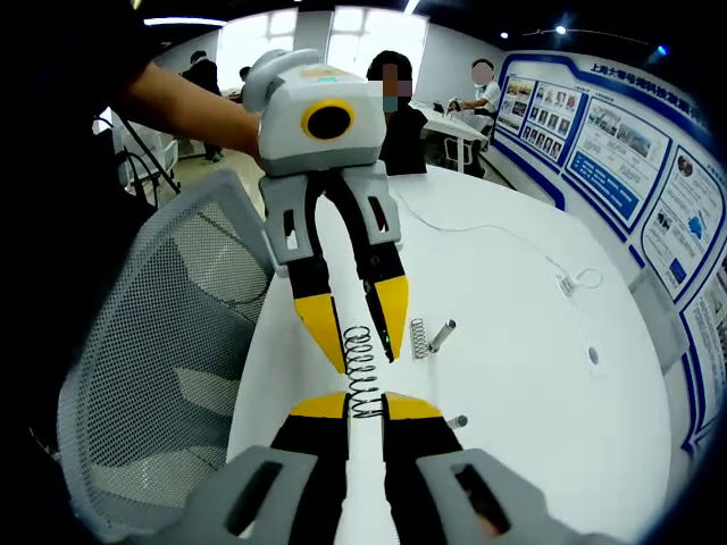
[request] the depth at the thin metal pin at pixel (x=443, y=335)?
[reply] 255 millimetres
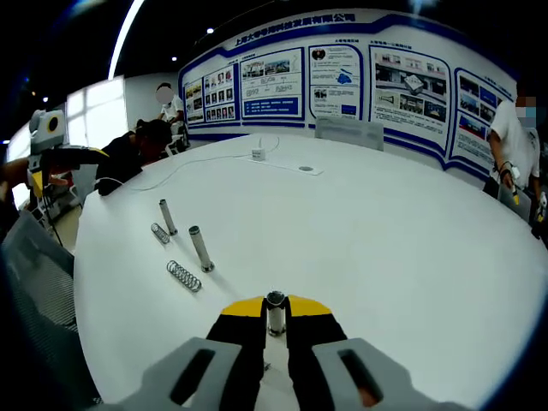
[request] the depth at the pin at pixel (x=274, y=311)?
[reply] 107 millimetres
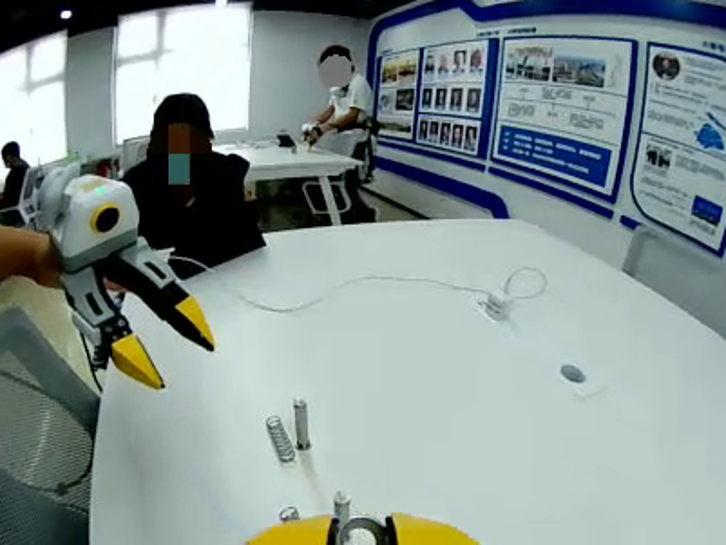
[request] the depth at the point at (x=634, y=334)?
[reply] 580 millimetres
